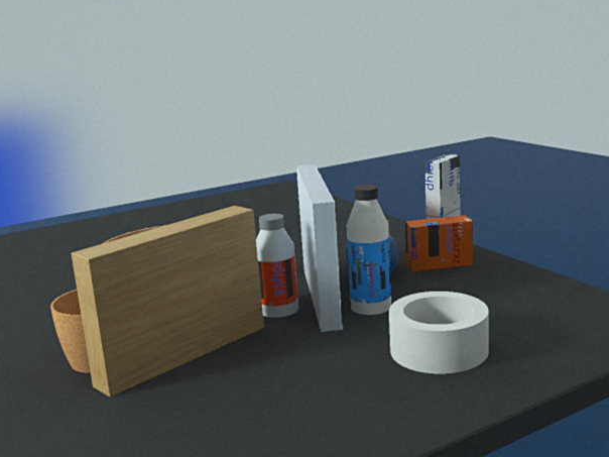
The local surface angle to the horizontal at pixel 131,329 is 90 deg.
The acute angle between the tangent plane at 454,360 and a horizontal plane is 90 deg.
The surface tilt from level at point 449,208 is 90 deg.
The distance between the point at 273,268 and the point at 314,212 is 4.4 inches.
